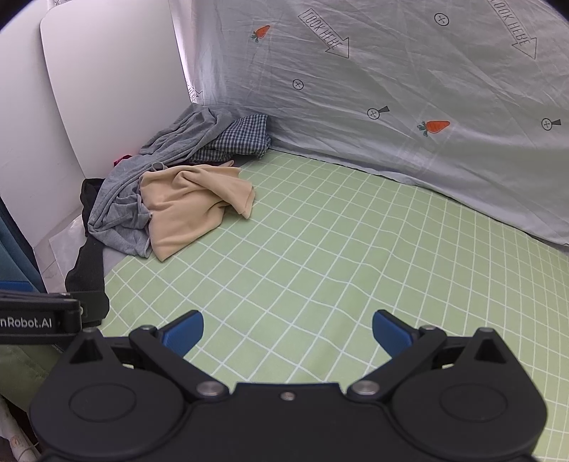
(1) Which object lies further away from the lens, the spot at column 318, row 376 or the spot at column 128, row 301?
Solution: spot at column 128, row 301
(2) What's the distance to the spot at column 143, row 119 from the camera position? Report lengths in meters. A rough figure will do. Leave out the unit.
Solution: 0.58
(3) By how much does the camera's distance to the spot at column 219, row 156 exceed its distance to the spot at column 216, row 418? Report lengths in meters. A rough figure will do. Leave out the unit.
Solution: 0.56
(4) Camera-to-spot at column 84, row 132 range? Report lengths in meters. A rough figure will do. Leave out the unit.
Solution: 0.45
